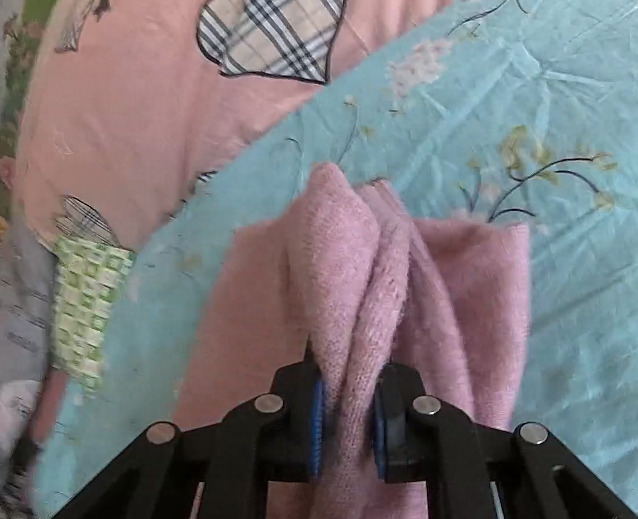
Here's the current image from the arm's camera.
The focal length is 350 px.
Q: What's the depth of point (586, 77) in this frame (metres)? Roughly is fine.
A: 0.14 metres
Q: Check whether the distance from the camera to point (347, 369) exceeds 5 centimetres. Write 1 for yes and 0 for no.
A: 1
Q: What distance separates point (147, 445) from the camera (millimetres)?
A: 64 millimetres
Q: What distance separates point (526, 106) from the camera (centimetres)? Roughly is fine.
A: 16 centimetres
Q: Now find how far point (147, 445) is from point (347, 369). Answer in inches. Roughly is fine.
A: 2 inches
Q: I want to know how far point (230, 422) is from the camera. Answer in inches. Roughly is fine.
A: 3 inches
